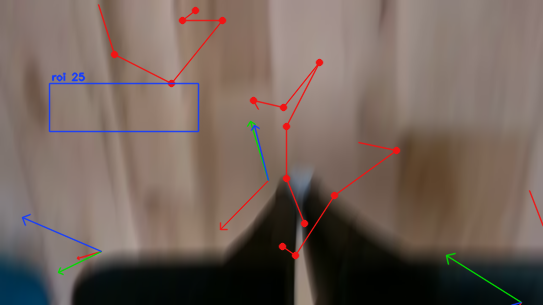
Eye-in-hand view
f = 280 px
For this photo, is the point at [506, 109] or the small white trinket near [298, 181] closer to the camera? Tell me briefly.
The closer one is the point at [506, 109].
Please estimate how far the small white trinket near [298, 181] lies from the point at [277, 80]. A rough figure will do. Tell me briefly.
About 4cm apart.
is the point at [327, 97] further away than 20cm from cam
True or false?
false
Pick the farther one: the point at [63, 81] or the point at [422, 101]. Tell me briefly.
The point at [63, 81] is further.
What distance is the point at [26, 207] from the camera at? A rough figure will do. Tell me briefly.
The point at [26, 207] sits about 19cm away.
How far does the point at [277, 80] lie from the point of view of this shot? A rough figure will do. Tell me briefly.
I'd estimate 11cm.
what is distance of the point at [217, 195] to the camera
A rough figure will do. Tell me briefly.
Roughly 13cm.
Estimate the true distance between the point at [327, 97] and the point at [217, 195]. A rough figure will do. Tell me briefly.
About 7cm, straight-line.
